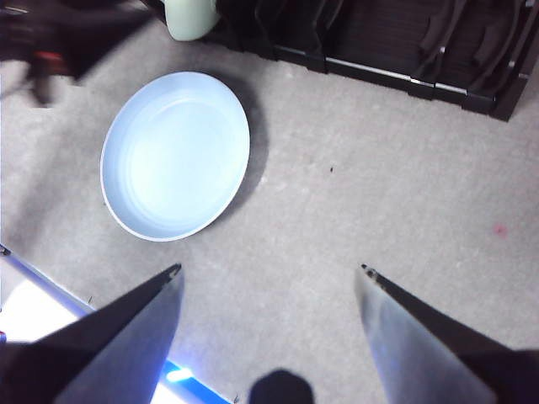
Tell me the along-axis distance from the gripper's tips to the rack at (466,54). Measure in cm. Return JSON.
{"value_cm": 26.9}

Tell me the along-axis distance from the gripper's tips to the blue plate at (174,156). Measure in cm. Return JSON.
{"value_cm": 33.6}

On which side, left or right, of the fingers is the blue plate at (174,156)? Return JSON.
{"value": "left"}

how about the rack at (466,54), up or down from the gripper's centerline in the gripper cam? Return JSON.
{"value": "up"}

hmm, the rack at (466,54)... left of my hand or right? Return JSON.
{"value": "right"}

